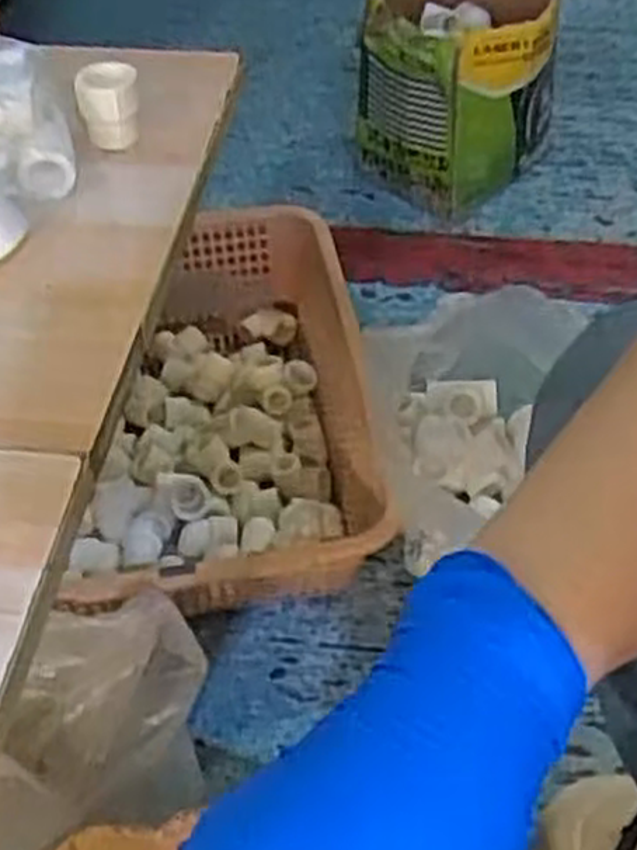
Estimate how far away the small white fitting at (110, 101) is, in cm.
61.4
